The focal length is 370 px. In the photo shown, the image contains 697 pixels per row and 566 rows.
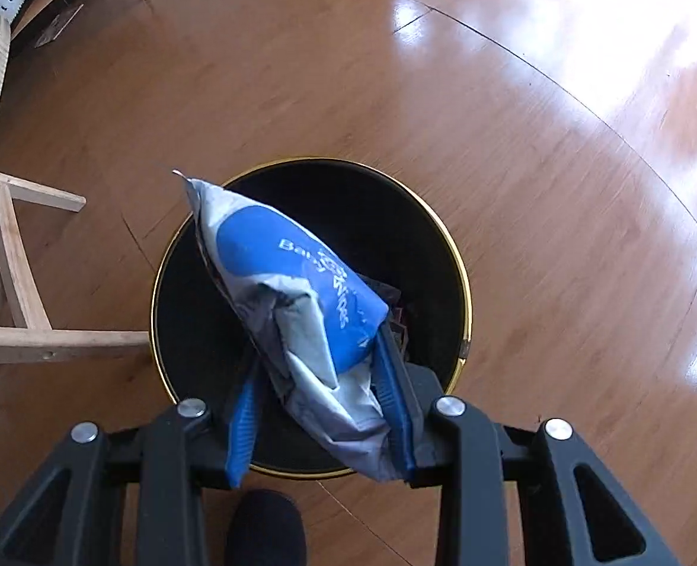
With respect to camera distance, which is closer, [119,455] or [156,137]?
[119,455]

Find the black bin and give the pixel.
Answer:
[191, 317]

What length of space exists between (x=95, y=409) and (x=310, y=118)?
0.690m

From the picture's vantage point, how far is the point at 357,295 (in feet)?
0.367

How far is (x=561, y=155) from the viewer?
22.51 inches

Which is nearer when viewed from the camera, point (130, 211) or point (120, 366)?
point (120, 366)

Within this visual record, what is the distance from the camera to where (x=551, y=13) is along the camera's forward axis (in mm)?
664

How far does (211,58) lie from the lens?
2.303ft

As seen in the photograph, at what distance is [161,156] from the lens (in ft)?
2.116

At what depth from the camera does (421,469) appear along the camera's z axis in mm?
70

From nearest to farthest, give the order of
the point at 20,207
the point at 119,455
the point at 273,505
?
the point at 119,455
the point at 273,505
the point at 20,207

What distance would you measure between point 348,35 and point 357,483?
0.873 metres

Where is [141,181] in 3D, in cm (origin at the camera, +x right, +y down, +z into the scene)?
(-42.1, -20.1, 63.5)

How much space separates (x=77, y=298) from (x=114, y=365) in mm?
175

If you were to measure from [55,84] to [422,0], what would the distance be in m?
1.183

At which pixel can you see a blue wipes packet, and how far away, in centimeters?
[296,278], 9.9 centimeters

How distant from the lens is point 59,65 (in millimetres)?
809

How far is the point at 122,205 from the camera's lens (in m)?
0.626

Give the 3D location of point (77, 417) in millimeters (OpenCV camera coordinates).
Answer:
(-517, 278, 528)
